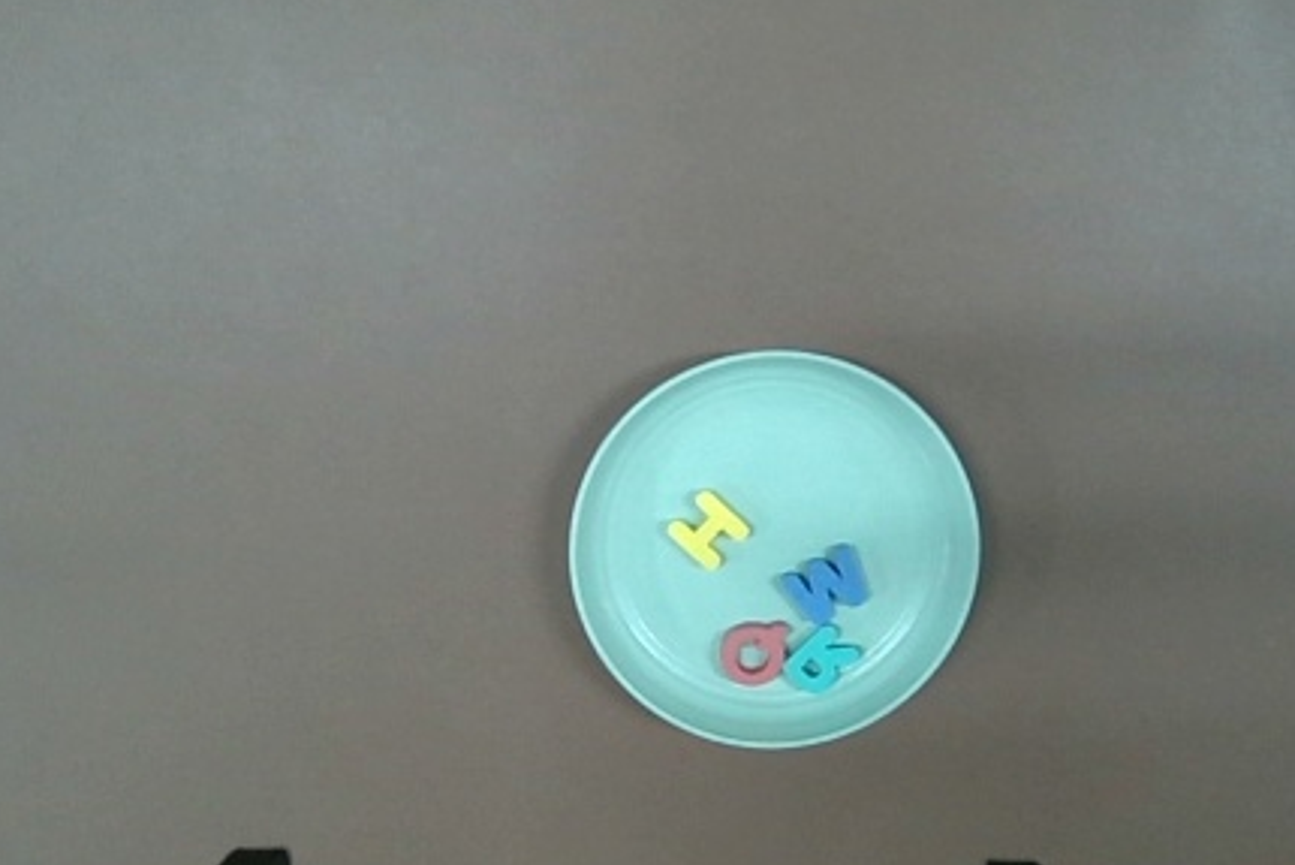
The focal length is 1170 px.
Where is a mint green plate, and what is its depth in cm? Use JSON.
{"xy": [829, 462], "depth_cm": 58.8}
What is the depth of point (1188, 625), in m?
0.614
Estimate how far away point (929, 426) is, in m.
0.560
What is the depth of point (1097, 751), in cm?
62.6
